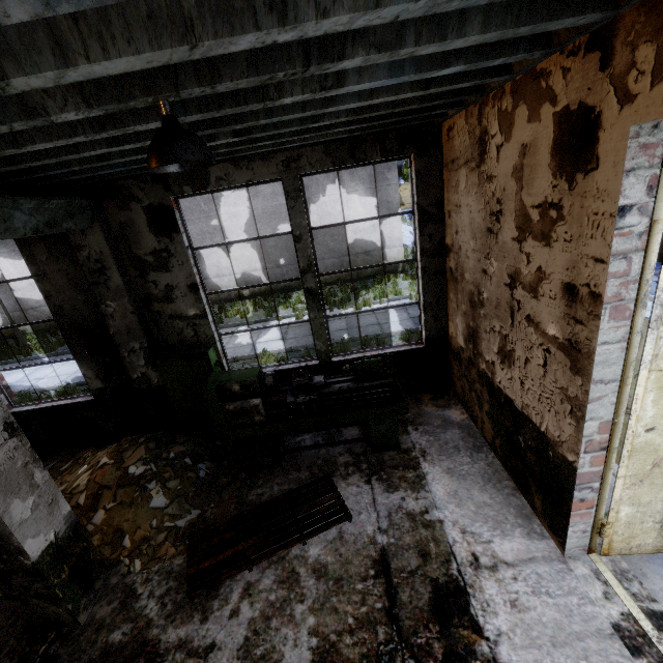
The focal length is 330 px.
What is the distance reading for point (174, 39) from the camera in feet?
4.70

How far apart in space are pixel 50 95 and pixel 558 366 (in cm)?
420

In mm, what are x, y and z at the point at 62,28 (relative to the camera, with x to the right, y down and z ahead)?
(-1122, -1265, 1384)

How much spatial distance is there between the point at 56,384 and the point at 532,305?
12.1m

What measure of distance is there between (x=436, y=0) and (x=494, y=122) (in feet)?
8.01

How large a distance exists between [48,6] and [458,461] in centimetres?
548

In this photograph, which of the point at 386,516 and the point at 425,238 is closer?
the point at 386,516

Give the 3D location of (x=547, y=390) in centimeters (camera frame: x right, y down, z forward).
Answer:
(212, 57, 325)

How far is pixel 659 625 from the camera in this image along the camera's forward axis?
2863mm

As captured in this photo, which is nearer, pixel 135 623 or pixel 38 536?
pixel 38 536

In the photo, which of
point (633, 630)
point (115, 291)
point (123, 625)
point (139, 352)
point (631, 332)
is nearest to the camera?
point (631, 332)

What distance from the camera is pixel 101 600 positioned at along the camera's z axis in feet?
12.4

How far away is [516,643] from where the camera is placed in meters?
2.87

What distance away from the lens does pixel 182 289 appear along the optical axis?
5.55m

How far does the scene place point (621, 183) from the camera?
6.90 ft

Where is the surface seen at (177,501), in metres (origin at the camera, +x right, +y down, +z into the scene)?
(-2.19, 2.42, 4.71)

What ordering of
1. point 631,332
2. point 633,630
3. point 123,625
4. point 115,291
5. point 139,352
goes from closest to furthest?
1. point 631,332
2. point 633,630
3. point 123,625
4. point 115,291
5. point 139,352

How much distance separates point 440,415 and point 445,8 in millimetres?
5356

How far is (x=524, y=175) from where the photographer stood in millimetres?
3066

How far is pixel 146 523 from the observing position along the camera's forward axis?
14.7 ft

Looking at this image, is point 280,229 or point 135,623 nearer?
point 135,623

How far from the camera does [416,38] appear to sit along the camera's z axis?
1.87 meters

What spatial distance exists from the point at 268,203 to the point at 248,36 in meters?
13.8
